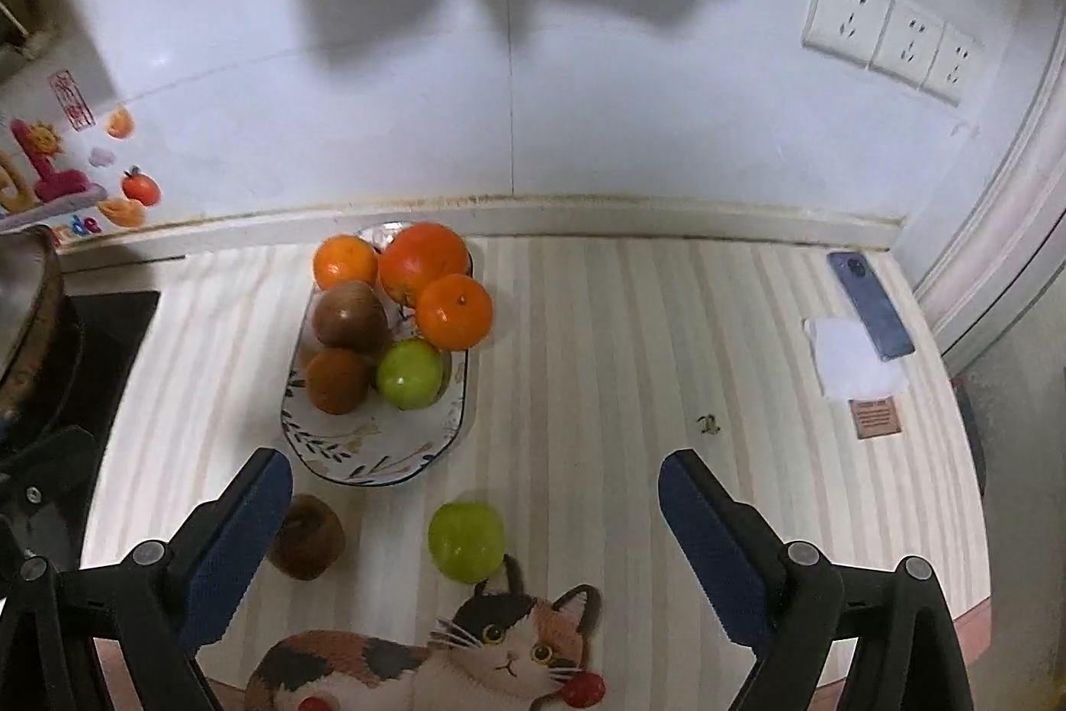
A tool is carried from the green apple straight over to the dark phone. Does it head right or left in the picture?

Right

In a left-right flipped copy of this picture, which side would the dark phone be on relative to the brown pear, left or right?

Left

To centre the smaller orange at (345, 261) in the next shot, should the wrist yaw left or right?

Left

